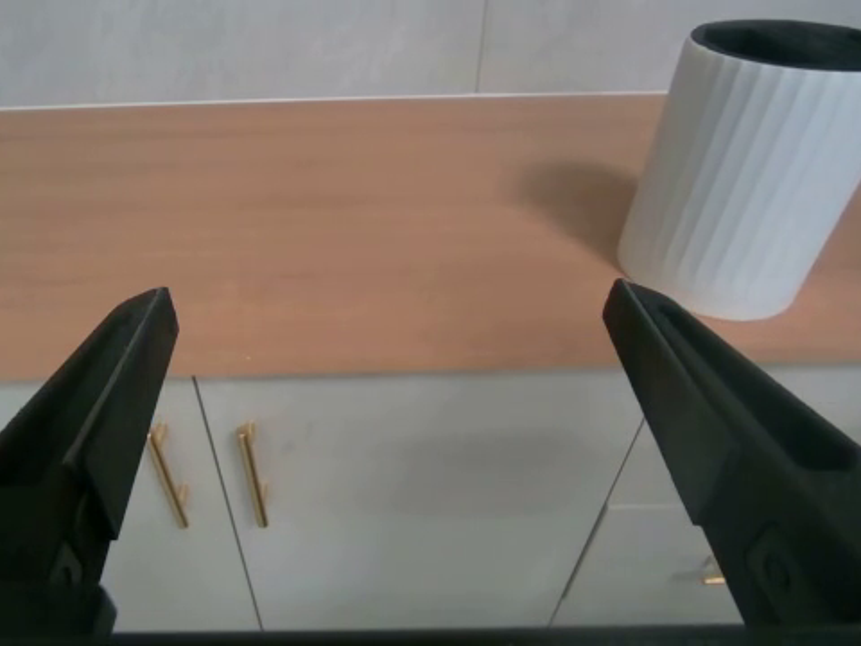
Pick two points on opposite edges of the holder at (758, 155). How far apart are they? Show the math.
Actual size ≈ 14.0 cm
Endpoints: (666, 106), (847, 202)
Apparent size = √((847 - 666)² + (202 - 106)²) = 205 px
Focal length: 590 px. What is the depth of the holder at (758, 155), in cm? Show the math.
Distance from the camera = focal length · actual size / apparent size = 590 · 14.0 / 205 = 40.3 cm
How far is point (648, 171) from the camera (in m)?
0.480
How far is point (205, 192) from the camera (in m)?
0.650
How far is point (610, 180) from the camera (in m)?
0.667
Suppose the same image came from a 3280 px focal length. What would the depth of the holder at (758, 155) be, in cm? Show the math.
Distance from the camera = focal length · actual size / apparent size = 3280 · 14.0 / 205 = 224.0 cm
